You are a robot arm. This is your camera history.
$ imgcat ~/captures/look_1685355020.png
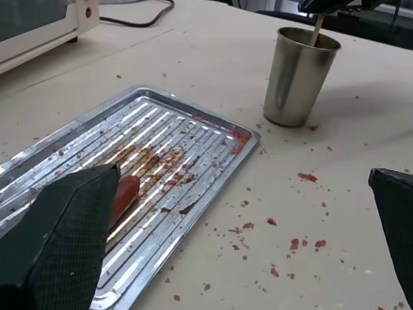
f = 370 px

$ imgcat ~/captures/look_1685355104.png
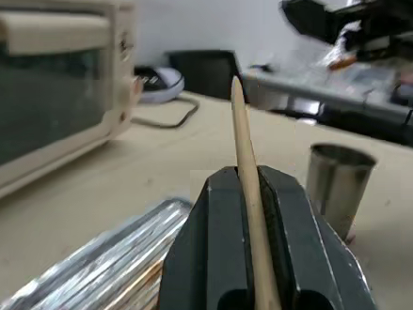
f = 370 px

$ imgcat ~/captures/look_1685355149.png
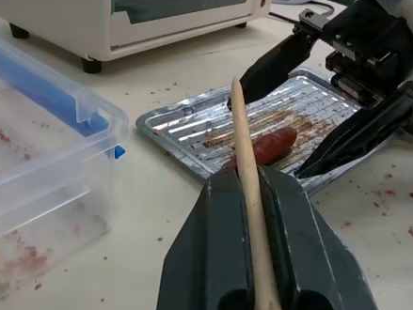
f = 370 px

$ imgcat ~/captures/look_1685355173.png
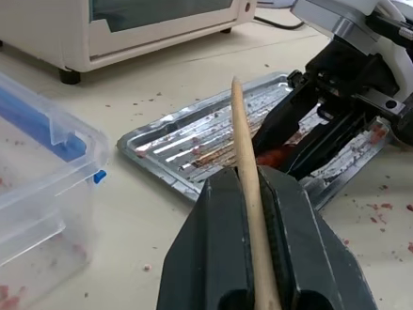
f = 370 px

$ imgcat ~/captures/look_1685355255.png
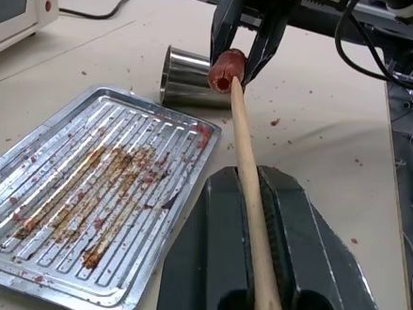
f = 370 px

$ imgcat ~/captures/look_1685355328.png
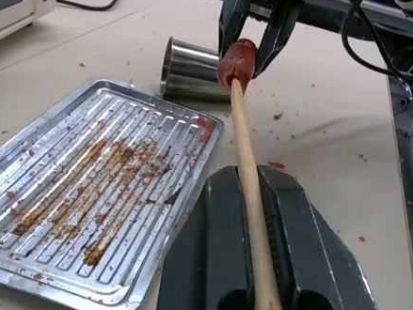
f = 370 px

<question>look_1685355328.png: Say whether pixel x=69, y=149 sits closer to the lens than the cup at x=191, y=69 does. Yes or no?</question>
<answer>Yes.</answer>
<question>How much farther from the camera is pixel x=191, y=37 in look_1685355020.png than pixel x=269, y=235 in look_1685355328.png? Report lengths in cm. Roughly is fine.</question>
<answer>52 centimetres.</answer>
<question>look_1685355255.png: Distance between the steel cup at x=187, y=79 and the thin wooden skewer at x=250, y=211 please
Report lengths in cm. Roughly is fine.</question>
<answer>31 centimetres.</answer>
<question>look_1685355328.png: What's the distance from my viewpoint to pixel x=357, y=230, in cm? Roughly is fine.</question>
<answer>27 centimetres.</answer>
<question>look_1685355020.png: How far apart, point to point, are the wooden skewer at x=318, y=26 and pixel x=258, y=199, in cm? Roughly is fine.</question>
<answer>19 centimetres.</answer>
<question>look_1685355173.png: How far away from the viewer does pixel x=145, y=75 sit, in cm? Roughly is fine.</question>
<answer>39 centimetres.</answer>
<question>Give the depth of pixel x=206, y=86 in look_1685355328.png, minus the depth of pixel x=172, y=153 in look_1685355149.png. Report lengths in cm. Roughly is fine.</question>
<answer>12 centimetres.</answer>
